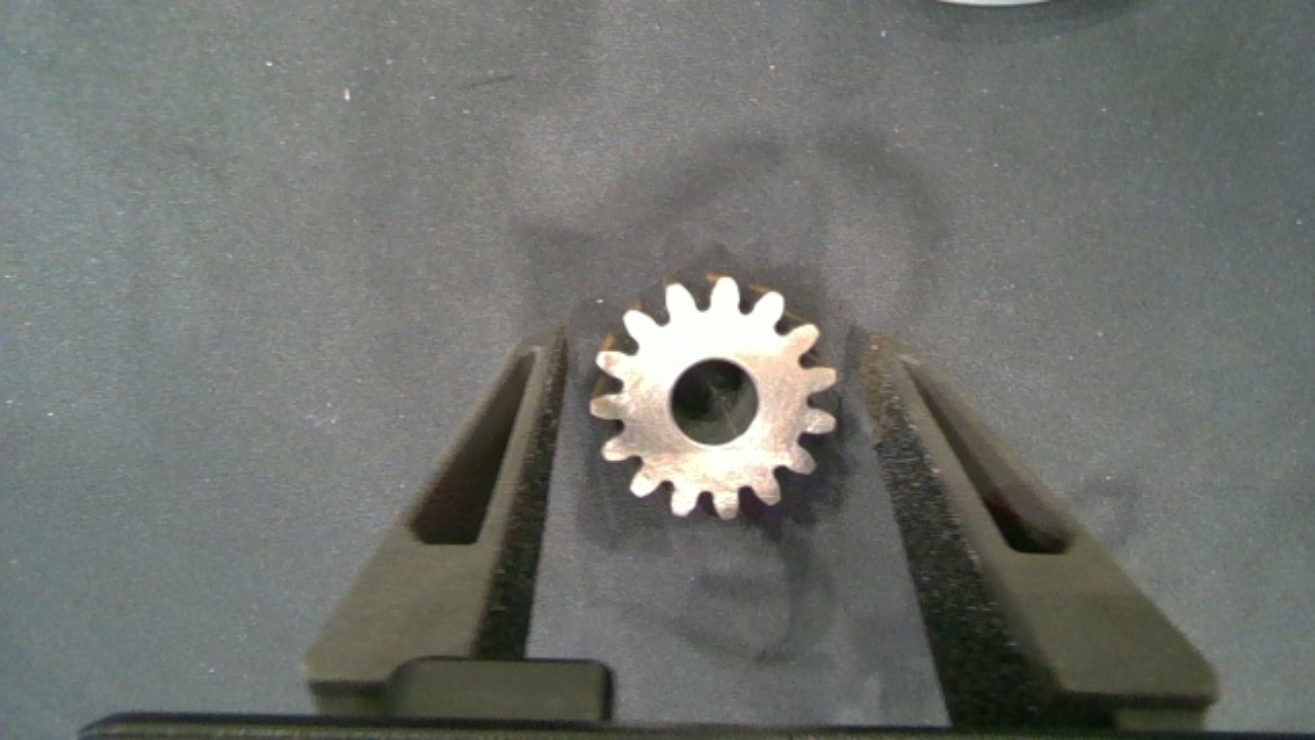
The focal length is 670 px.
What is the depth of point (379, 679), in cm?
6.3
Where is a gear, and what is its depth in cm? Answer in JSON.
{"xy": [709, 408], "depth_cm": 13.2}
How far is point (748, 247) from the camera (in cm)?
13.4
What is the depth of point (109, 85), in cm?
12.4
